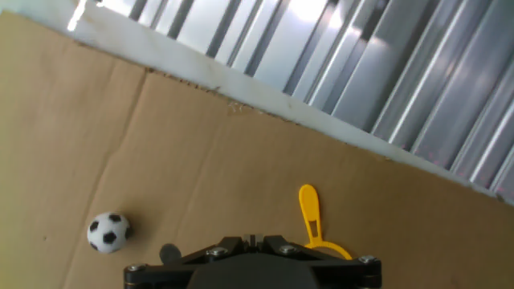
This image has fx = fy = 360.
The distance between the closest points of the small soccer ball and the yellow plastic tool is 0.153 metres.
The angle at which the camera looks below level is 87 degrees.
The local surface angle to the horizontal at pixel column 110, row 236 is 27 degrees.
